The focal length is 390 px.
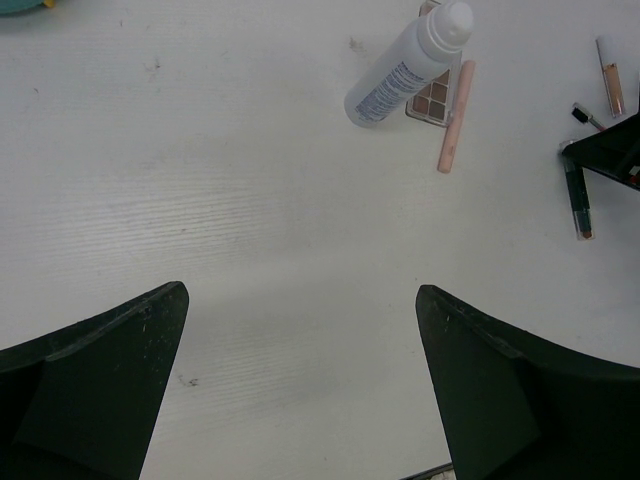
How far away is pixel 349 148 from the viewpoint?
0.39m

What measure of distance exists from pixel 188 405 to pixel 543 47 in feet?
1.82

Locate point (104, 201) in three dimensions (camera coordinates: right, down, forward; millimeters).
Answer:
(-174, -36, 319)

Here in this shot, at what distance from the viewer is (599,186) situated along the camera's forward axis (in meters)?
0.48

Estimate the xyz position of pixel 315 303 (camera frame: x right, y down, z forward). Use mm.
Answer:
(-1, 54, 368)

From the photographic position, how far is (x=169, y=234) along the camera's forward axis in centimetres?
33.3

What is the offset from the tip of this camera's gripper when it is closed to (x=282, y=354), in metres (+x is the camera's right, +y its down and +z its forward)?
(-0.025, 0.082, 0.207)

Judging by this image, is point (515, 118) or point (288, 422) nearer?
point (288, 422)

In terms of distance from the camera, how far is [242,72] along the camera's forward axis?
14.09 inches

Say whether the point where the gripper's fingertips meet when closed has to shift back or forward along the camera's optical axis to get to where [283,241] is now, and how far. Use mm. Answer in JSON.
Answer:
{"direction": "forward", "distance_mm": 212}

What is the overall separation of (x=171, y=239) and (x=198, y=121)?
0.351ft

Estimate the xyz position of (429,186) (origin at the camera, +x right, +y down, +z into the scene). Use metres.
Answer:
(0.119, -0.062, 0.410)

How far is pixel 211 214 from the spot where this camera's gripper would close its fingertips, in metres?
0.22

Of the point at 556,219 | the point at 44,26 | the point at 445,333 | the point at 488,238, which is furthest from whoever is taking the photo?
the point at 556,219

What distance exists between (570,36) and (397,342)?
0.44 meters

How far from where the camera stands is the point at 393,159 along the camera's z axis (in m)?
0.40

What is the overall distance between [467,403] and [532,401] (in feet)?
0.11

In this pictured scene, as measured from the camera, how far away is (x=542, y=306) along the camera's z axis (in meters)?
0.45

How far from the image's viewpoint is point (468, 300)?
16.45 inches

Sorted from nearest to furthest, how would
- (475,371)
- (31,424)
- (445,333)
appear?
1. (31,424)
2. (475,371)
3. (445,333)

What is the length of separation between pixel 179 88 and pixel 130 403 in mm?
305

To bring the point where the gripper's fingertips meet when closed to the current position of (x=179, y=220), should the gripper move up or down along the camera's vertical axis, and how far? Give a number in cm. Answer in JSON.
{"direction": "up", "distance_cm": 3.9}

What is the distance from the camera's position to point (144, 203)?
328 mm

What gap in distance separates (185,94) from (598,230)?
498 millimetres

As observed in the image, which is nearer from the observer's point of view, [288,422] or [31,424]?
[31,424]

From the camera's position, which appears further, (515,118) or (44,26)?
(515,118)

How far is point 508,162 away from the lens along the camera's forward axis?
443 millimetres
